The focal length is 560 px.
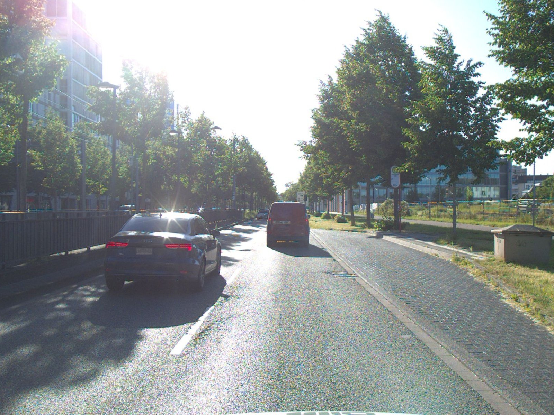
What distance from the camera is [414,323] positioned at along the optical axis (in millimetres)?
7623

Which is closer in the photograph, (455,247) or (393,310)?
(393,310)

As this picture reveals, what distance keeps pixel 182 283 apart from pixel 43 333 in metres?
2.58

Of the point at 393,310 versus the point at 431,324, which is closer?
the point at 431,324

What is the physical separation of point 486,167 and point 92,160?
38.2 metres

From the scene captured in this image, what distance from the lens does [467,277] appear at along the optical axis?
1194cm

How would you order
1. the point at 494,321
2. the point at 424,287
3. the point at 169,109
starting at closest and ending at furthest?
the point at 494,321
the point at 424,287
the point at 169,109

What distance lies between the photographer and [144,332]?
22.8 ft

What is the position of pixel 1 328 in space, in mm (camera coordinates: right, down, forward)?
(-3434, 1440, 7153)

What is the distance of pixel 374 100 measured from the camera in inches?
1171

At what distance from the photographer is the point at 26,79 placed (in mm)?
11323

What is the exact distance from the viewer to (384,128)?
29.5 meters

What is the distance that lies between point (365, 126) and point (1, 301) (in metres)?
24.0

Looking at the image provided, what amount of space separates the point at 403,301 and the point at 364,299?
71cm

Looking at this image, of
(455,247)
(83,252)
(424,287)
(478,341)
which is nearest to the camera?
(478,341)

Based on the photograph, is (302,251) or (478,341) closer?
(478,341)

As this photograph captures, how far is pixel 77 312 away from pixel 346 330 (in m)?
3.93

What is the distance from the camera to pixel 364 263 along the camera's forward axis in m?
15.6

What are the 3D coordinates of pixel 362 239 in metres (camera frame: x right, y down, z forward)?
(3.97, 1.43, 25.78)

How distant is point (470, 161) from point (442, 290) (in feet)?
38.5

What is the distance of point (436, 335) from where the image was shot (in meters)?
6.82

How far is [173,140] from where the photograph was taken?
31.0m

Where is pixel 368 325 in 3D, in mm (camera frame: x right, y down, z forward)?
(1224, 1510, 7460)
